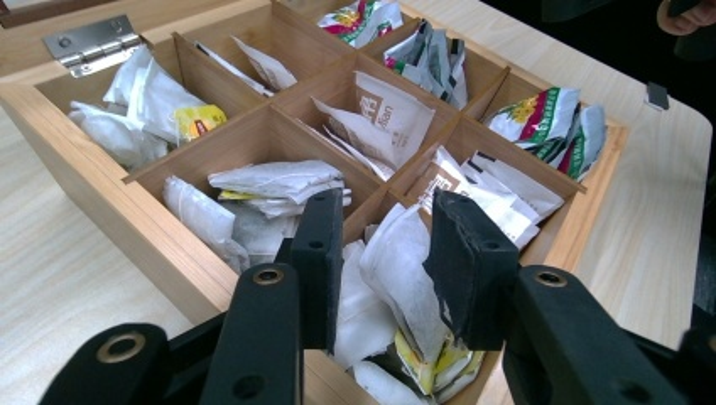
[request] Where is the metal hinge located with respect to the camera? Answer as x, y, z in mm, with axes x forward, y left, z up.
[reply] [172, 125, 74]
